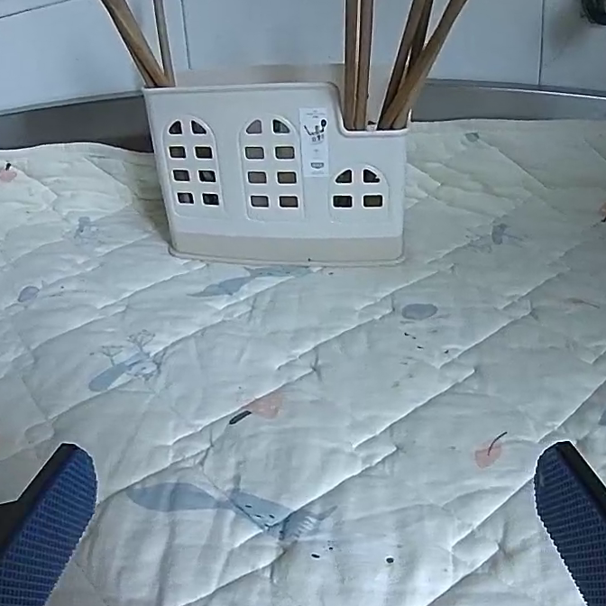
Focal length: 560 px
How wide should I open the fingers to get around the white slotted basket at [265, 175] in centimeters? 18.7
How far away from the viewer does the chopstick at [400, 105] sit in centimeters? 35.1
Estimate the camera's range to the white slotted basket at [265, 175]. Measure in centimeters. 39.6
